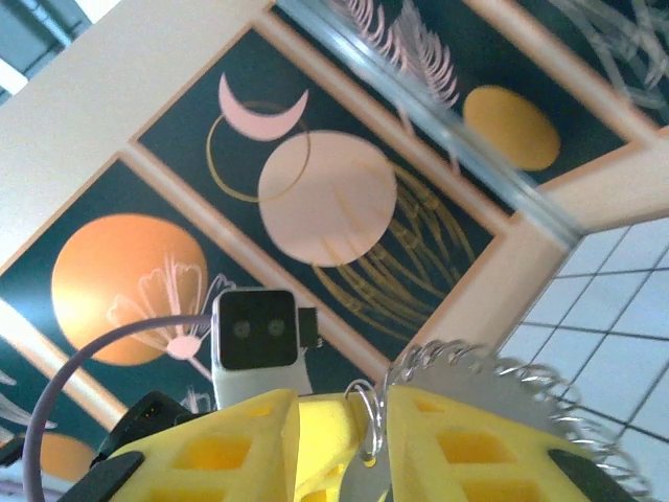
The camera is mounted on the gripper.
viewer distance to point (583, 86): 0.522 m
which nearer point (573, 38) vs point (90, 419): point (573, 38)
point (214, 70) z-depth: 0.763 m
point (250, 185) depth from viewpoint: 0.749 m
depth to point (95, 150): 0.727 m
